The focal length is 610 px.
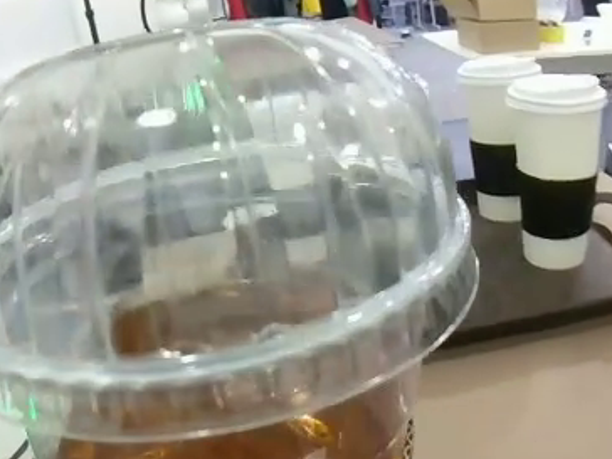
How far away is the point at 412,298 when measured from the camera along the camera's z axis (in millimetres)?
81

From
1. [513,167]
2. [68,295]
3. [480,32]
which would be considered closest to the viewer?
[68,295]

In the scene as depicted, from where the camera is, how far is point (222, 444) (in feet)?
0.26

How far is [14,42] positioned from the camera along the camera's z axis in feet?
6.84

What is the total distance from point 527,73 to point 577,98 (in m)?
0.11

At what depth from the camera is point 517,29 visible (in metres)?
1.57

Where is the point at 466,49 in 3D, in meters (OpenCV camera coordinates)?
(0.476, -0.528, 1.702)

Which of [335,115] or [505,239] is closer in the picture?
[335,115]

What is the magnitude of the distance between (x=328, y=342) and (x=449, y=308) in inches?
0.85

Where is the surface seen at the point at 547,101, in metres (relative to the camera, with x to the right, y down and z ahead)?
(0.197, -0.104, 0.464)

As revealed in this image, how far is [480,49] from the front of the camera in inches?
63.68

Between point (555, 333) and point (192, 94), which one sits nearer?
point (192, 94)

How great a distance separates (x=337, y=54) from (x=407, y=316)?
0.04m

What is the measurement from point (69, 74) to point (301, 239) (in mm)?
40

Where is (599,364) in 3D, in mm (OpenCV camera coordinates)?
(224, 99, 419)

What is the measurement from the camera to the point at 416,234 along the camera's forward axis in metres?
0.09

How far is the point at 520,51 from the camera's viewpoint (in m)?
1.60

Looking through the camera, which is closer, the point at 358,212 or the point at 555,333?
the point at 358,212

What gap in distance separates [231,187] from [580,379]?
411 mm

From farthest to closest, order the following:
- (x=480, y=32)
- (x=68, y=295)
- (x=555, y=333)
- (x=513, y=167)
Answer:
(x=480, y=32) > (x=513, y=167) > (x=555, y=333) > (x=68, y=295)

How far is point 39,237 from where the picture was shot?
7.4cm

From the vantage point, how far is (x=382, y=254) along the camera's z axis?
8.1 centimetres

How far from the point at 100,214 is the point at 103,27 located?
2.48 meters
